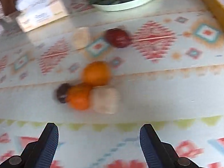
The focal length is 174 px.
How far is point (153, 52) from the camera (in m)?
0.24
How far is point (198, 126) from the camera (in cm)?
15.1
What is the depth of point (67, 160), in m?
0.18
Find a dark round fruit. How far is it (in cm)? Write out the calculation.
Location: (62, 92)
Endpoints: (58, 101), (66, 82)
Size in the image = √((66 - 58)² + (101 - 82)²) = 21 px
True size ≈ 2.7 cm
Distance from the camera = focal length · true size / size in the image = 174 · 2.7 / 21 = 22.4 cm
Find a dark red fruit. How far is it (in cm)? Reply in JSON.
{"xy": [119, 38], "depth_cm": 25.1}
